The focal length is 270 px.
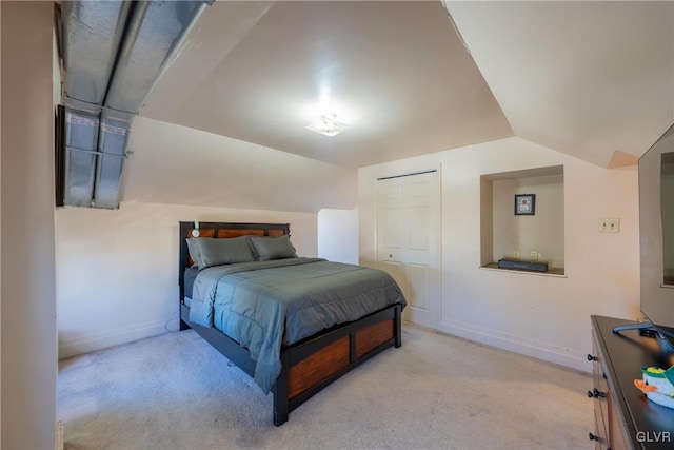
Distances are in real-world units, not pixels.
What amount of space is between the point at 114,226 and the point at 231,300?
171 centimetres

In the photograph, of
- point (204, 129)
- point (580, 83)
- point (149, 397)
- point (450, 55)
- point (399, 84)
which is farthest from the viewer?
point (204, 129)

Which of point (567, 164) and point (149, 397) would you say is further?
point (567, 164)

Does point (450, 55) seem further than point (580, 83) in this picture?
Yes

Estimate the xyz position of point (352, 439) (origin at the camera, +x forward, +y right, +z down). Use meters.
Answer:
(1.60, 0.09, 1.26)

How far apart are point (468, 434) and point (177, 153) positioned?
3166 millimetres

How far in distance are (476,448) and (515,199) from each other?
2537mm

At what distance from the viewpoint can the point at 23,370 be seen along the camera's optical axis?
897 millimetres

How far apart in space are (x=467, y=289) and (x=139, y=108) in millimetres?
3271

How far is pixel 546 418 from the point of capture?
176cm

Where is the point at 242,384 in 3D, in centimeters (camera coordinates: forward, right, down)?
(213, -74, 125)

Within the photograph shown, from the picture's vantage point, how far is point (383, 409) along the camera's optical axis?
1.85 metres

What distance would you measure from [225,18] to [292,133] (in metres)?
1.40

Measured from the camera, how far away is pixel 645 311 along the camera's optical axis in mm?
1247

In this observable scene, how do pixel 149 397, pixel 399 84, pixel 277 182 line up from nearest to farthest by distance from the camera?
pixel 399 84 < pixel 149 397 < pixel 277 182

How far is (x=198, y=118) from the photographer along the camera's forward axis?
214cm

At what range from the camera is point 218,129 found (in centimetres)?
238

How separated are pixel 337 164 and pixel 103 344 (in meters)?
3.24

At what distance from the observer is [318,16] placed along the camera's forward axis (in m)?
1.09

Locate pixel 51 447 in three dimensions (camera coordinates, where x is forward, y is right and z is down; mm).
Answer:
(1123, -1181, 918)

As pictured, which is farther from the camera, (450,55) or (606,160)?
(606,160)

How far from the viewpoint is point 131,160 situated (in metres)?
2.49

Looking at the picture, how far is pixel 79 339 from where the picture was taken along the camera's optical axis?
2.58 metres
